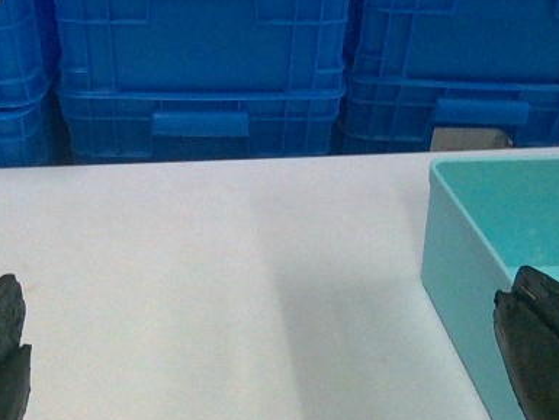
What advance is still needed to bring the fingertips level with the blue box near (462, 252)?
Approx. 21.1 cm
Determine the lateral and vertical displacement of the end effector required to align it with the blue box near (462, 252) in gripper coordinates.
14.8 cm right; 17.4 cm down
